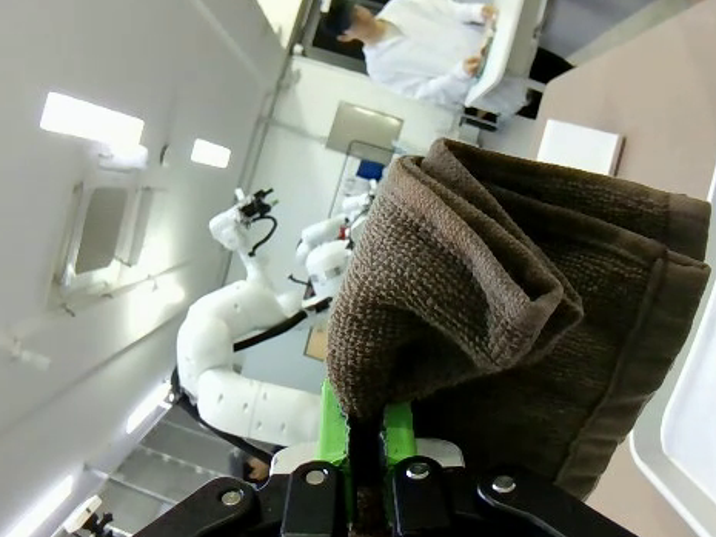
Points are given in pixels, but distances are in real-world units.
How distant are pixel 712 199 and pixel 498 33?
1.682 meters

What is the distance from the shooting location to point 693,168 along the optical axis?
1.627 feet

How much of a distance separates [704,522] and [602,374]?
0.292m

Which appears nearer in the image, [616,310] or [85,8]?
[616,310]

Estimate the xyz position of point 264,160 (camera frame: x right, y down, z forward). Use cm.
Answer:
(-100.0, -114.5, 588.2)

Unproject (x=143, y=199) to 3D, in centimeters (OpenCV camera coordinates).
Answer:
(-139.2, -44.3, 347.5)

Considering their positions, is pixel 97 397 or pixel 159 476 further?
pixel 159 476

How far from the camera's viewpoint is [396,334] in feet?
0.388

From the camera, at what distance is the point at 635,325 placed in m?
0.134

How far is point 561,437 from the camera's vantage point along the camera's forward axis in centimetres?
14.2

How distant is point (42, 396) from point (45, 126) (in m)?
1.494

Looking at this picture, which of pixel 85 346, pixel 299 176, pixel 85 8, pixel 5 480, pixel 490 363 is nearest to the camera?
pixel 490 363

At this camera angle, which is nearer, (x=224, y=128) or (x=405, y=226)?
(x=405, y=226)

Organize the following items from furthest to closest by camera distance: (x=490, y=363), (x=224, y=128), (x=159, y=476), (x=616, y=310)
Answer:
(x=224, y=128) > (x=159, y=476) > (x=616, y=310) > (x=490, y=363)

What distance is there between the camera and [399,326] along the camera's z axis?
118 millimetres

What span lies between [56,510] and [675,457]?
3.739m

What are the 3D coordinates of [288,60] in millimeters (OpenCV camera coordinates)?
(-752, -2262, 5835)

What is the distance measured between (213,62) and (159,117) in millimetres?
856

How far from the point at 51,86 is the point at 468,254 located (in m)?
2.571

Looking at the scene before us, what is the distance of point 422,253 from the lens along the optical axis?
0.376ft

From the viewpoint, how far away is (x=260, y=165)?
588.2 centimetres

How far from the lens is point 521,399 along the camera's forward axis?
142mm

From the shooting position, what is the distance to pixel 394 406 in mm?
123
